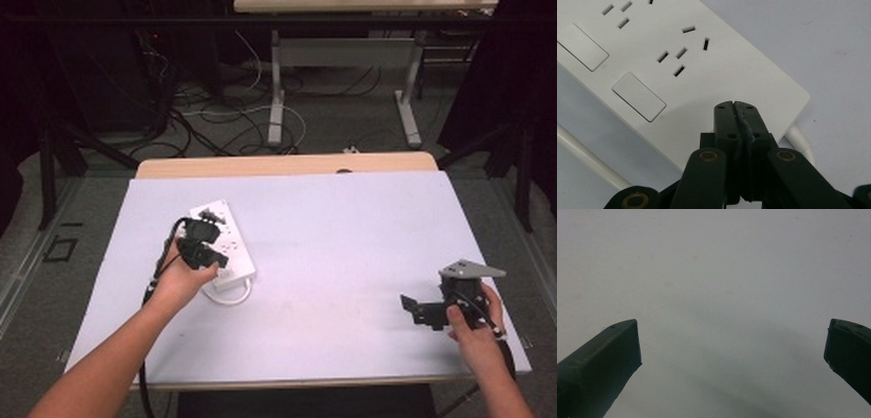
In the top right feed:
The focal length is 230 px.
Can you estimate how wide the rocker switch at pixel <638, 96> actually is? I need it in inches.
0.5
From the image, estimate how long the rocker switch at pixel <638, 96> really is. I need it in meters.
0.029
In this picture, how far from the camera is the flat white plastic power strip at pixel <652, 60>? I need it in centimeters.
13.3
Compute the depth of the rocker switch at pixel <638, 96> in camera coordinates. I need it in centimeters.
12.9
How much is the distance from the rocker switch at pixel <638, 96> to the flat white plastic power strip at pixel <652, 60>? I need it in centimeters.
2.3
